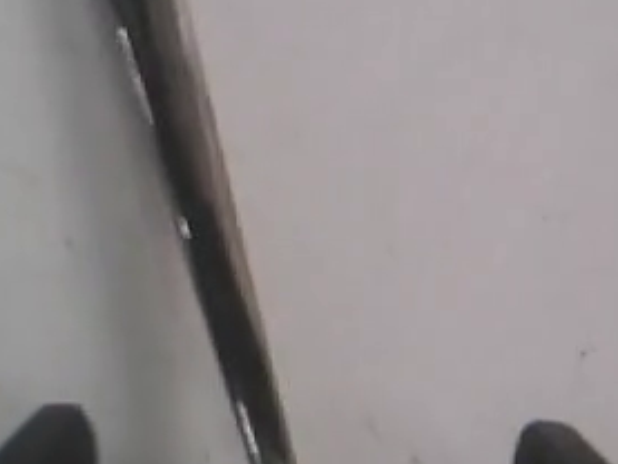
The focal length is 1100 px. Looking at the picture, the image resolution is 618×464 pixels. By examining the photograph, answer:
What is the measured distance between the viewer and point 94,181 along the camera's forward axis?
132mm

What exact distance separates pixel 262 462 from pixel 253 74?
0.169 feet

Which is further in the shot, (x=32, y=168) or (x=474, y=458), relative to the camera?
(x=474, y=458)

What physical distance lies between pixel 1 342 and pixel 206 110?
0.037m

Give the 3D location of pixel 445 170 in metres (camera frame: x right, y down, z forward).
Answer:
(0.018, -0.008, 0.142)

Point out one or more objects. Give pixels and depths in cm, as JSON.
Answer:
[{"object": "spoon", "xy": [208, 253], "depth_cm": 13.7}]

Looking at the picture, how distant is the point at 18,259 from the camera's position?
0.432ft

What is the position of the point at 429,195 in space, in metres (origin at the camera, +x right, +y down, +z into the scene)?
(0.016, -0.005, 0.143)

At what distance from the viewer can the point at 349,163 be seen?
0.139m

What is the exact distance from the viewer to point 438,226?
0.473 feet

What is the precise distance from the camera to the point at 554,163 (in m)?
0.146

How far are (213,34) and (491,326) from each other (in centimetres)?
5.5

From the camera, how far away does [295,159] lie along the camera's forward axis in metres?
0.137

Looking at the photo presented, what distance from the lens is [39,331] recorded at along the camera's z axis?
134mm

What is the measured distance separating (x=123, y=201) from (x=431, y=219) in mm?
40

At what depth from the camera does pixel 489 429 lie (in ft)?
0.503
